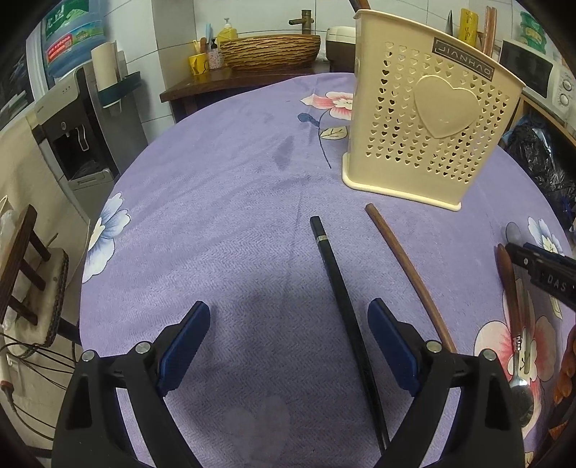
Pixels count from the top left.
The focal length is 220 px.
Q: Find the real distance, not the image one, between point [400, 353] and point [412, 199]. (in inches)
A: Roughly 6 inches
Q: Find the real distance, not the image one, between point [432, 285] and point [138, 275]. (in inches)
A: Roughly 9 inches
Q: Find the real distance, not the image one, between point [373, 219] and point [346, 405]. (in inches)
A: Roughly 5 inches
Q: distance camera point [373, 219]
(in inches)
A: Roughly 7 inches
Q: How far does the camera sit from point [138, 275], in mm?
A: Roughly 140 millimetres
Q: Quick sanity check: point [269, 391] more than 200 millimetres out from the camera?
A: No
